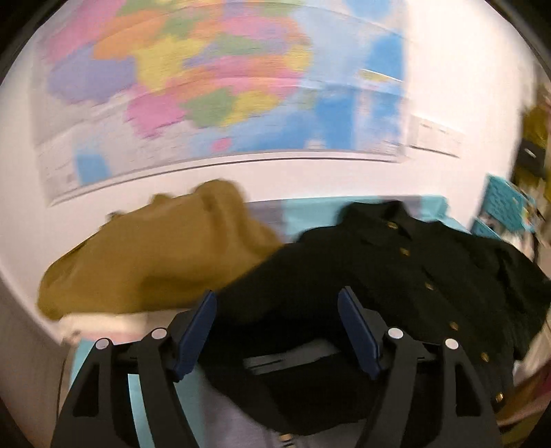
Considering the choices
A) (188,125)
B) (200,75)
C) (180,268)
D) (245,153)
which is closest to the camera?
(180,268)

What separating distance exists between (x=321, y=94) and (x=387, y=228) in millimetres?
300

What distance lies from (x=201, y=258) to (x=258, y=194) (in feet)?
0.803

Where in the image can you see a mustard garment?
(155, 258)

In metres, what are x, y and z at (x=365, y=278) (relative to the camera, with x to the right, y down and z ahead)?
(0.138, 0.064, 0.303)

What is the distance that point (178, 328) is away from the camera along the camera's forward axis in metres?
0.076

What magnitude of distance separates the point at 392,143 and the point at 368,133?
75 mm

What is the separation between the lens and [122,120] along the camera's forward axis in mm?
292

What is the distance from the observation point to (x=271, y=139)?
15.21 inches

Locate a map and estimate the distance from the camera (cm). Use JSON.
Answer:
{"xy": [207, 86], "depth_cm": 29.5}

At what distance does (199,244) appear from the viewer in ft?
0.869

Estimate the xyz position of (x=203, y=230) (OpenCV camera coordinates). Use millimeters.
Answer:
(-104, -10, 286)

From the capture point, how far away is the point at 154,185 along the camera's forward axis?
39.8cm

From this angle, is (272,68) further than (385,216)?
No

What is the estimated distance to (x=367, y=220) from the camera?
1.321 feet

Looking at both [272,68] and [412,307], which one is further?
[272,68]

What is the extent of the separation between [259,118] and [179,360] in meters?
0.398

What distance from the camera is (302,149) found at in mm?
409

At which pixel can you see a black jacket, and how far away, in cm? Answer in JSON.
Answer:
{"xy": [413, 276], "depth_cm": 30.0}

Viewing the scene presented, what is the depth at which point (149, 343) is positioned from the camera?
6.3 cm
